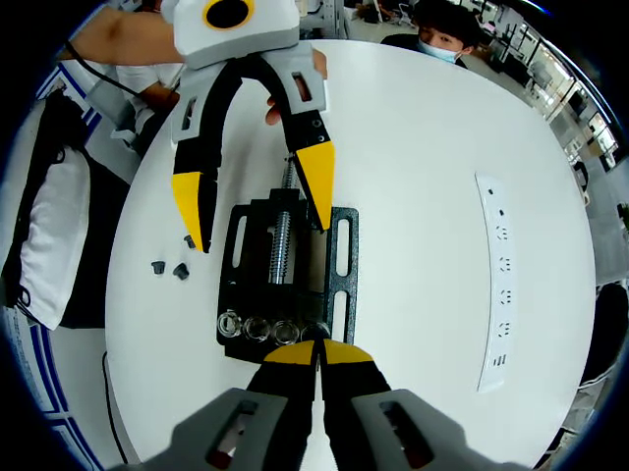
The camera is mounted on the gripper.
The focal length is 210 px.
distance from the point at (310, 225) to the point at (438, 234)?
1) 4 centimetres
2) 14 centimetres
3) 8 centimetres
2
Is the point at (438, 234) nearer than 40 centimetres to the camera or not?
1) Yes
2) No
1
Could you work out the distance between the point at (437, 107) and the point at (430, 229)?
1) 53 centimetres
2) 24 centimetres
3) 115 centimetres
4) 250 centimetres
2
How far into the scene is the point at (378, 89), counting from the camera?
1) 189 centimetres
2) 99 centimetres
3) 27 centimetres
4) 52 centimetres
3
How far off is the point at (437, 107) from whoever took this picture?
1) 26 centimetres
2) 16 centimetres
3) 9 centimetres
1
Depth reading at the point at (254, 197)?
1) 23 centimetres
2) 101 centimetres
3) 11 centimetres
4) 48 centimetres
1
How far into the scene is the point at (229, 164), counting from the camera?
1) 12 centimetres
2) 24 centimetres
2
